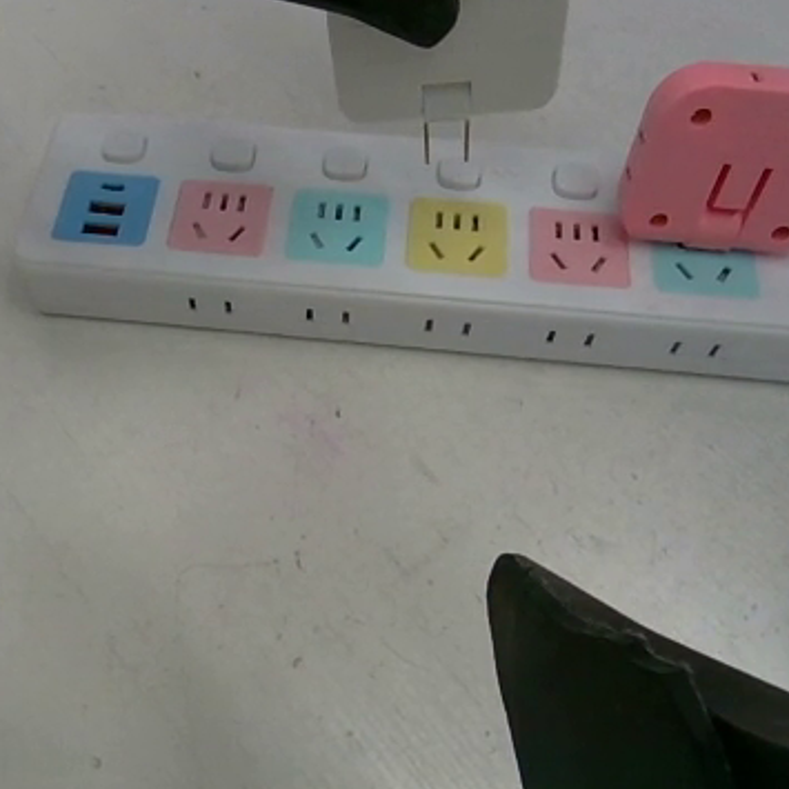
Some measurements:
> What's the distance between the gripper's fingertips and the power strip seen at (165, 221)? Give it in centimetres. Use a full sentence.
The gap from the gripper tips to the power strip seen at (165, 221) is around 20 centimetres.
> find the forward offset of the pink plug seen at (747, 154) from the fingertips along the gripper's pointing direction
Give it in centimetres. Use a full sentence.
The fingertips would draw even with the pink plug seen at (747, 154) after a forward move of 16 centimetres.
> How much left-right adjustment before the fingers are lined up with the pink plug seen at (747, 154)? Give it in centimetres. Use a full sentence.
The lateral offset of the pink plug seen at (747, 154) from the gripper fingertips is 15 centimetres to the right.
